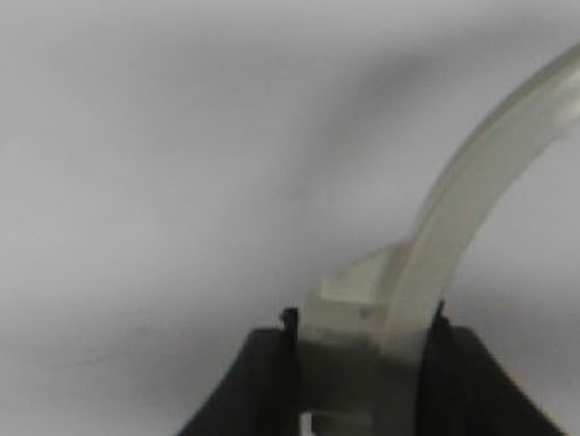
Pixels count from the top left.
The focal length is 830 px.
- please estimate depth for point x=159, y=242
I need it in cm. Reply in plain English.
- 20.7 centimetres or so.
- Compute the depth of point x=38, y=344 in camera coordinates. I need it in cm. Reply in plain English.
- 20.9 centimetres, roughly.
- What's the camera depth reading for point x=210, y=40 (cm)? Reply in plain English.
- Maybe 20.1 centimetres.
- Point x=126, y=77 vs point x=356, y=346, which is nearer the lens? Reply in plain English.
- Point x=356, y=346 is closer.
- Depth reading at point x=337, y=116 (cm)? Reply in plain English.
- It's 20.5 centimetres away.
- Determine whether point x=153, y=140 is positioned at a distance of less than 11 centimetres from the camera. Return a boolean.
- False
